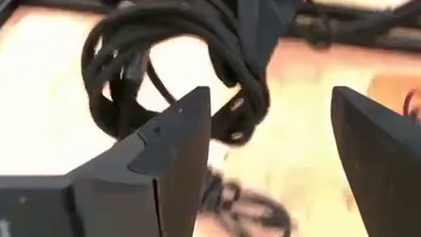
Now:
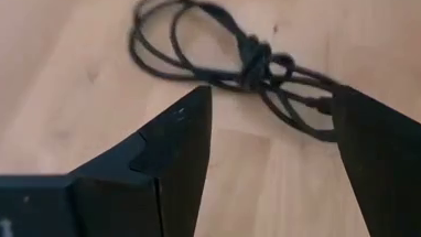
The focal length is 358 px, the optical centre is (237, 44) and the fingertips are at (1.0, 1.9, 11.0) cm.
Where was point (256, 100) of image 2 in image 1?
[212, 219]
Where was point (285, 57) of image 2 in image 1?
[234, 183]
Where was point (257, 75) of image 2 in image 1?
[212, 201]
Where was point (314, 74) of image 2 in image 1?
[257, 194]
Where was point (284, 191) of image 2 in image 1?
out of view
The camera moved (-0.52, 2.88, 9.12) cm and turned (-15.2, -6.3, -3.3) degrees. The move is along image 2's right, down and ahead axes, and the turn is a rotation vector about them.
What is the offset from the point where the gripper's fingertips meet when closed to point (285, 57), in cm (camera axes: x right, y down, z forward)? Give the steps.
In image 1: (234, 183)
Lens distortion: small
Without the rotation = (234, 183) rotated by (15.2, 6.3, 3.3) degrees = (268, 83)
Shift in y = 83 - 57 = 26 px
Pixels from centre = 83 - 44 = 39 px
Depth = (focal length × move down - pixels from centre × move ahead) / shift = (358 × 2.88 - 39 × 9.12) / 26 = (1031.04 - 355.68) / 26 = 675.36 / 26 = 26.0 cm
Right of the camera = (x - centre x) × depth / focal length = (285 - 237) × 26.0 / 358 = 3.5 cm
Down from the camera = (y - centre y) × depth / focal length = (57 - 44) × 26.0 / 358 = 0.9 cm
Offset = (right, down, depth) - fingertips = (3.5, 0.9, 26.0) - (1.0, 1.9, 11.0) = (2.5, -1.0, 15.0) cm
Between the fingers? no
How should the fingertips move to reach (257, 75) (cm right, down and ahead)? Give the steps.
In image 1: (212, 201)
Lens distortion: small
Without the rotation = (212, 201) rotated by (15.2, 6.3, 3.3) degrees = (246, 97)
Shift in y = 97 - 75 = 22 px
Pixels from centre = 97 - 44 = 53 px
Depth = (focal length × move down - pixels from centre × move ahead) / shift = (358 × 2.88 - 53 × 9.12) / 22 = (1031.04 - 483.36) / 22 = 547.68 / 22 = 24.9 cm
Right of the camera = (x - centre x) × depth / focal length = (257 - 237) × 24.9 / 358 = 1.4 cm
Down from the camera = (y - centre y) × depth / focal length = (75 - 44) × 24.9 / 358 = 2.2 cm
Offset = (right, down, depth) - fingertips = (1.4, 2.2, 24.9) - (1.0, 1.9, 11.0) = (0.4, 0.3, 13.9) cm
Between the fingers? no
